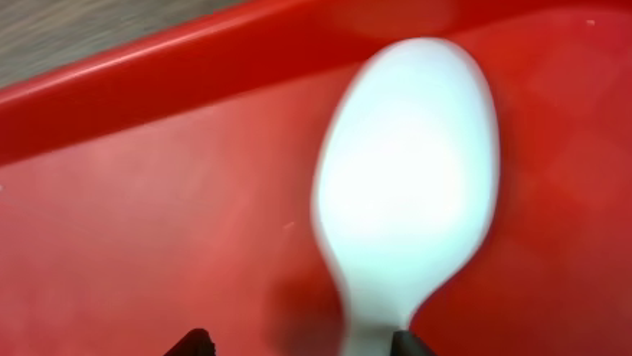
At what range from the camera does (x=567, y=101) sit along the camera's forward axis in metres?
0.093

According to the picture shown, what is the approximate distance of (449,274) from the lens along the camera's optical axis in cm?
9.6

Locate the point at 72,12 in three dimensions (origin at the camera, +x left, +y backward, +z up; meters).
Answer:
(0.065, -0.122, 0.044)

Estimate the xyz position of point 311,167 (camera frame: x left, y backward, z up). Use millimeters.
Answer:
(1, -107, 2)

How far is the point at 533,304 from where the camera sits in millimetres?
98

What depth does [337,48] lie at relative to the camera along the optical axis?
0.320 feet

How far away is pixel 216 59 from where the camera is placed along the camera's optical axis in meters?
0.099

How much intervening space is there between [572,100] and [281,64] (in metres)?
0.059

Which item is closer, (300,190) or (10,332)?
(300,190)

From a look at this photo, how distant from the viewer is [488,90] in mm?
95

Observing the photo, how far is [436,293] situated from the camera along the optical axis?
0.336 feet

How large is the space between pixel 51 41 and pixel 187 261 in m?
0.071

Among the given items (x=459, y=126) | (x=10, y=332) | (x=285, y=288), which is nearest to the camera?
(x=459, y=126)

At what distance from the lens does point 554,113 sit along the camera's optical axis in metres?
0.094

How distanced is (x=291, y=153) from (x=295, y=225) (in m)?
0.017

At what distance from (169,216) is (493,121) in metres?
0.079

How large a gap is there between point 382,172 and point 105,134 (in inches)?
2.89

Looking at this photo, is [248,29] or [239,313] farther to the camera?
[239,313]

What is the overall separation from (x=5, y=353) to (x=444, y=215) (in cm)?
13.5

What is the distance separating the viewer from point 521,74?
94 millimetres

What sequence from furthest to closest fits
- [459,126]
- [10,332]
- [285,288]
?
[10,332] → [285,288] → [459,126]

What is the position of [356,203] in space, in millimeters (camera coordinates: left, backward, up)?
(-8, -95, -5)

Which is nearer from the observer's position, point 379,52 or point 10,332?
point 379,52
